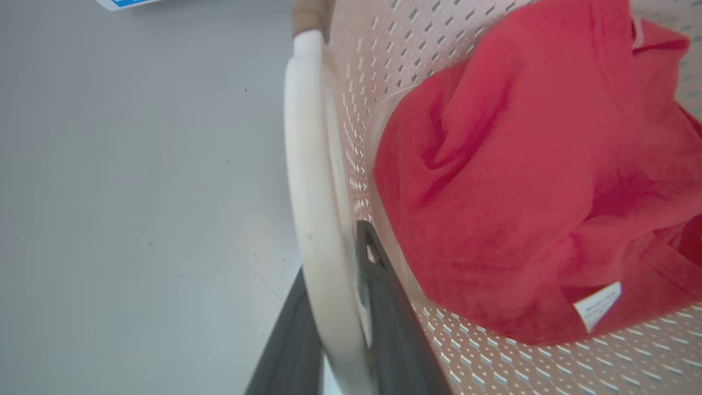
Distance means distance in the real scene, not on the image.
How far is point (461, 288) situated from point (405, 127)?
10.7cm

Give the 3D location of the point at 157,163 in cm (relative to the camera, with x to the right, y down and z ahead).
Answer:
(-16.2, -2.3, 22.3)

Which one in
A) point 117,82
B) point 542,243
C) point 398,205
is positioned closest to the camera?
point 542,243

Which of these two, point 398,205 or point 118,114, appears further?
point 118,114

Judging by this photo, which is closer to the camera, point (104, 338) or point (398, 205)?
point (398, 205)

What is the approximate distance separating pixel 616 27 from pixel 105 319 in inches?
16.99

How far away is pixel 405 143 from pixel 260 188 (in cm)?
12.3

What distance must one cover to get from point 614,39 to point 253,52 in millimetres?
233

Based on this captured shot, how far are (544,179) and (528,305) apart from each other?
77mm

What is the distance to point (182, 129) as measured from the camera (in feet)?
0.723

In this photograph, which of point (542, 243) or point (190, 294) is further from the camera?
point (190, 294)

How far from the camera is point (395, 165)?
183mm

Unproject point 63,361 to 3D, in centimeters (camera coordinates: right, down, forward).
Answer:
(-27.7, 16.7, 24.1)

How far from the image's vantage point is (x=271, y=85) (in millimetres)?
215

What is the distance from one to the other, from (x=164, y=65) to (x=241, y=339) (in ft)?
0.777

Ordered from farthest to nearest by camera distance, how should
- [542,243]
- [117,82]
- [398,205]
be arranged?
[117,82], [398,205], [542,243]

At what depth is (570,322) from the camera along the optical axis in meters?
0.151

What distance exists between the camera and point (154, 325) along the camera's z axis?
0.235 metres

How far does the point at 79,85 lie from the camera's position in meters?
0.221

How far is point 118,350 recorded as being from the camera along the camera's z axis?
0.784 feet

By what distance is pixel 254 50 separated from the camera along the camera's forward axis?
213 millimetres

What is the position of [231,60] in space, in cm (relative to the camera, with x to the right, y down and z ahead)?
(-9.5, -10.5, 21.4)

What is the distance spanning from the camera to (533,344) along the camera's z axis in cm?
16.1
